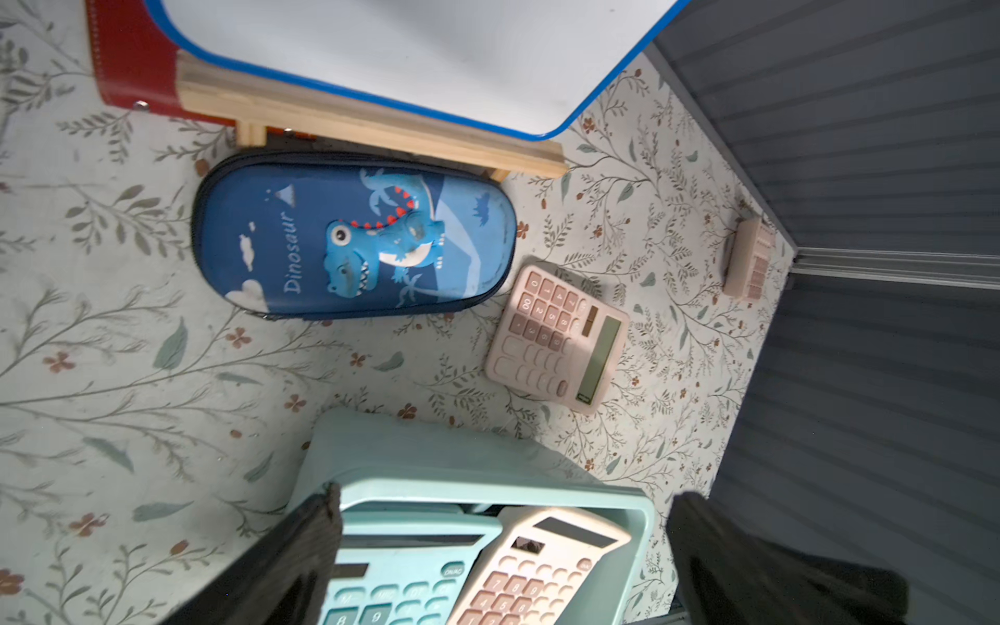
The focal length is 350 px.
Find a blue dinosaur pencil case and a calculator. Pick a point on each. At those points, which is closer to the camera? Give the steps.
Blue dinosaur pencil case: pixel (324, 235), depth ≈ 23.7 cm
Calculator: pixel (557, 346), depth ≈ 37.8 cm
Depths: 23.7 < 37.8
Closer: blue dinosaur pencil case
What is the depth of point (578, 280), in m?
0.408
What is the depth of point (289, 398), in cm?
27.5
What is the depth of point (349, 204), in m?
0.242
